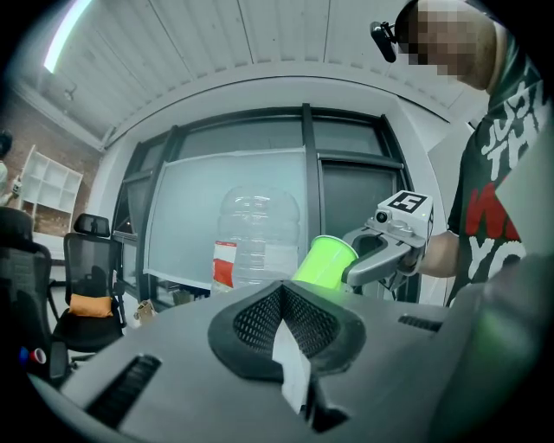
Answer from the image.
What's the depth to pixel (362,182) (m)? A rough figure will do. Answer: Around 1.06 metres.
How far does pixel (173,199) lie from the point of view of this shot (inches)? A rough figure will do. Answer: Maybe 46 inches.
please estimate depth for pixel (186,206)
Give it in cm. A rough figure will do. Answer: 112 centimetres, roughly.
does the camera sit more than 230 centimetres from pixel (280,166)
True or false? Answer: False
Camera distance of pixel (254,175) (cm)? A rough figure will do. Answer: 109 centimetres.
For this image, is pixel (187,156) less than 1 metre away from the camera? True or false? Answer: False
